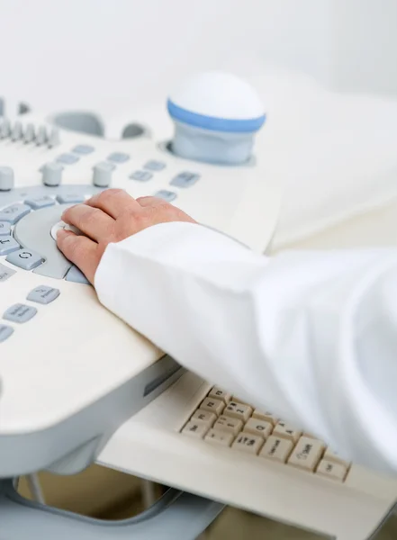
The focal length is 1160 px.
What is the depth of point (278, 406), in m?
0.754
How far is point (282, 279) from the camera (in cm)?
76.2
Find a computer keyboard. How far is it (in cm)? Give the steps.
Pixel: (262, 435)
Edges: (195, 409), (348, 469)
Apparent size = sqrt((348 - 195)**2 + (469 - 409)**2) = 164 px
Physical size ~ 11.1 cm
Depth = focal length * physical size / apparent size = 1160 * 11.1 / 164 = 78.5 cm
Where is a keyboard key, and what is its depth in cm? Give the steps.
Pixel: (307, 454)
Edges: (293, 466), (320, 441)
Apparent size = sqrt((320 - 293)**2 + (466 - 441)**2) = 37 px
Physical size ~ 2.4 cm
Depth = focal length * physical size / apparent size = 1160 * 2.4 / 37 = 75.2 cm
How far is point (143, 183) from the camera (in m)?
1.055
